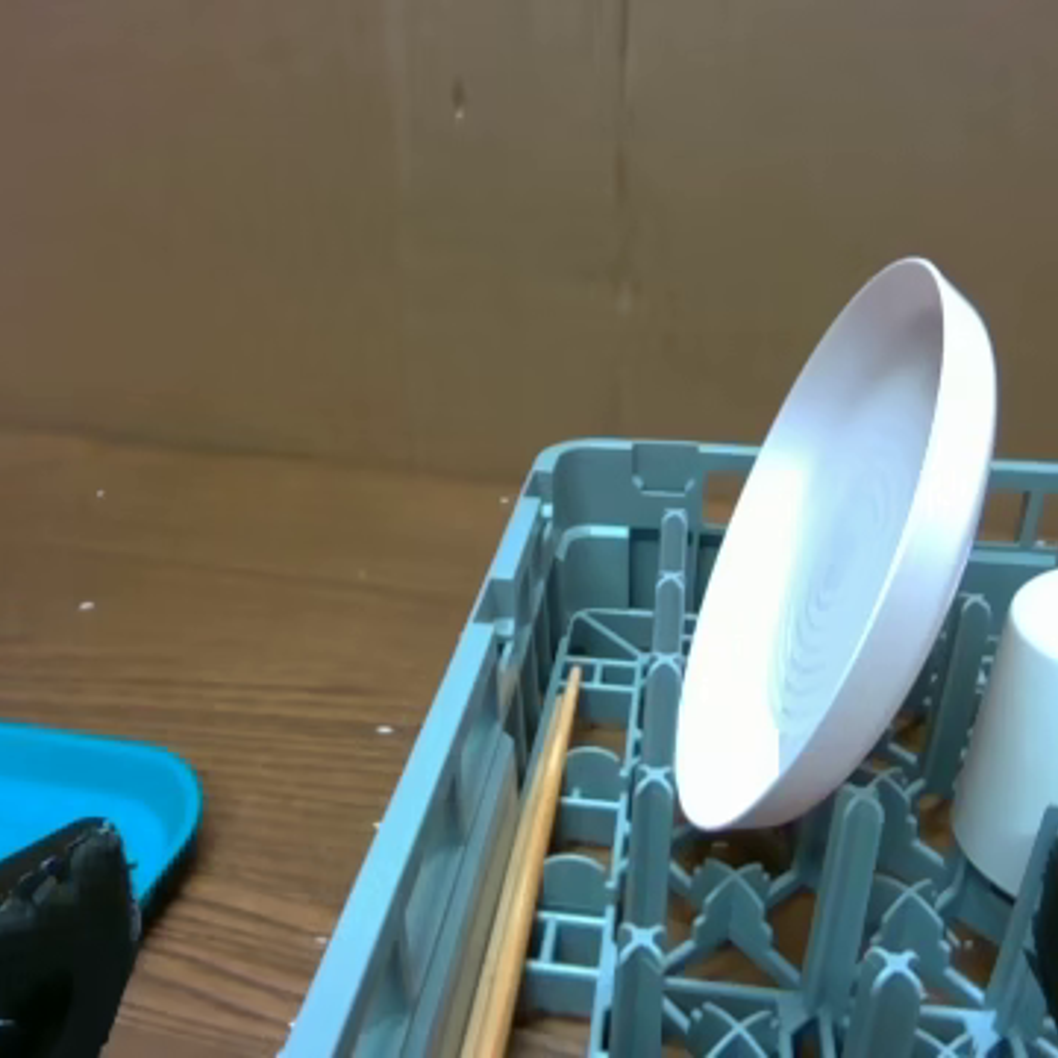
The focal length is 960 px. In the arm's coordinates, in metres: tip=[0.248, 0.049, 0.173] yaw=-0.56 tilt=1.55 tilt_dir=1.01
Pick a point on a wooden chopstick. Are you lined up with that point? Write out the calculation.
Wooden chopstick: at (509, 956)
Going straight down, the gripper lands: below the image
Gap right in the image ≈ -0.019 m
Gap up in the image ≈ 0.113 m
Image right, in the arm's axes = (cos(yaw), sin(yaw)) = (cos(-0.56), sin(-0.56)) = (0.847, -0.531)
Image up, in the arm's axes = (-sin(yaw), cos(yaw)) = (0.531, 0.847)
Move = gap right * image right + gap up * image up = -0.019 * (0.847, -0.531) + 0.113 * (0.531, 0.847) = (0.044, 0.106) m
New position = tip + move = (0.248, 0.049) + (0.044, 0.106) = (0.292, 0.155) m
Distance to move = sqrt(0.044^2 + 0.106^2) = 0.115 m
Lined up (within 0.02 m)? 0.115 >= 0.02, so no
